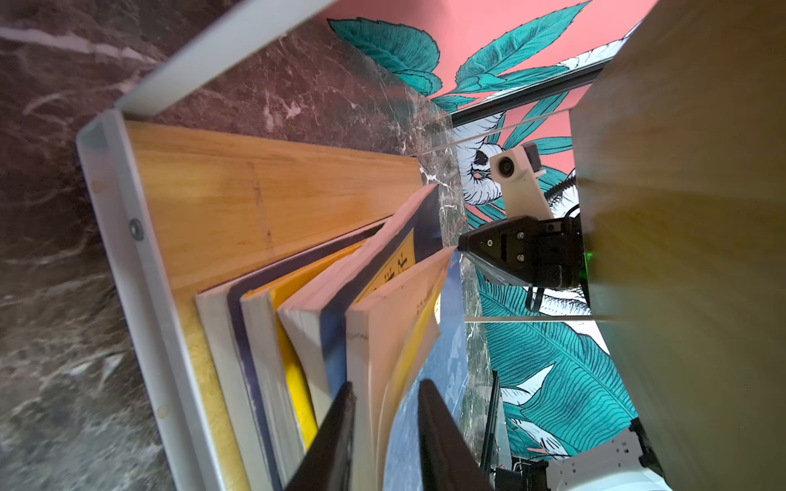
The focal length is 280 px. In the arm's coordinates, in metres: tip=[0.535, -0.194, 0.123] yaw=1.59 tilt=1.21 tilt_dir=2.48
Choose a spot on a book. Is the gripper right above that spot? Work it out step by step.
Book: at (320, 334)
Going straight down, the gripper lands at: (366, 395)
Gap right in the picture ≈ -0.017 m
Gap up in the picture ≈ 0.018 m
Picture right, in the arm's axes = (cos(yaw), sin(yaw)) = (cos(1.59), sin(1.59)) = (-0.019, 1.000)
Picture up, in the arm's axes = (-sin(yaw), cos(yaw)) = (-1.000, -0.019)
Move = gap right × picture right + gap up × picture up = -0.017 × (-0.019, 1.000) + 0.018 × (-1.000, -0.019) = (-0.018, -0.017) m
New position = tip + move = (0.535, -0.194) + (-0.018, -0.017) = (0.517, -0.211) m
Distance to move = √((-0.018)² + (-0.017)²) = 0.025 m
Lined up (within 0.02 m)? 0.025 ≥ 0.02, so no
